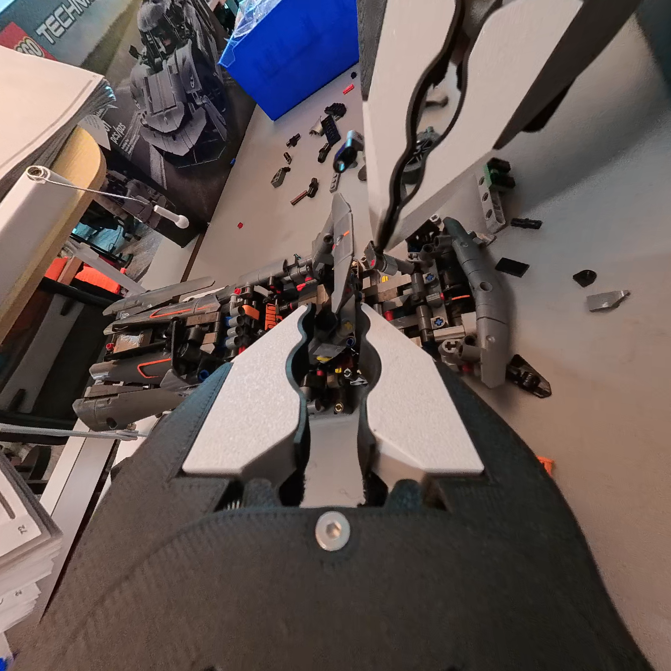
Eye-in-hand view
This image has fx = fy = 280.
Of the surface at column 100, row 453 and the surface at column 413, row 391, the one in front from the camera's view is the surface at column 413, row 391.
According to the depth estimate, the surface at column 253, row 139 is 51.0 cm from the camera.
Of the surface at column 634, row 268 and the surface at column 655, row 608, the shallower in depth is the surface at column 655, row 608.
